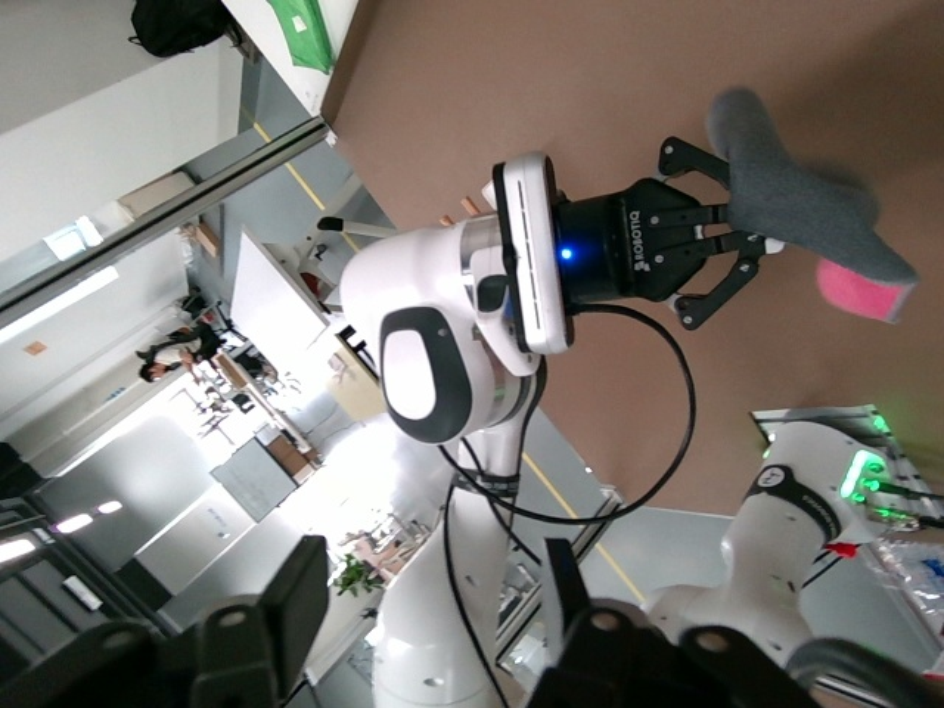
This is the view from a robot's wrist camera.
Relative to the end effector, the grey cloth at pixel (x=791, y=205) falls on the right.
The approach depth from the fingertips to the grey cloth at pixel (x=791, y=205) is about 6.7 in.
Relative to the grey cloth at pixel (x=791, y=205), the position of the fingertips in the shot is lower.
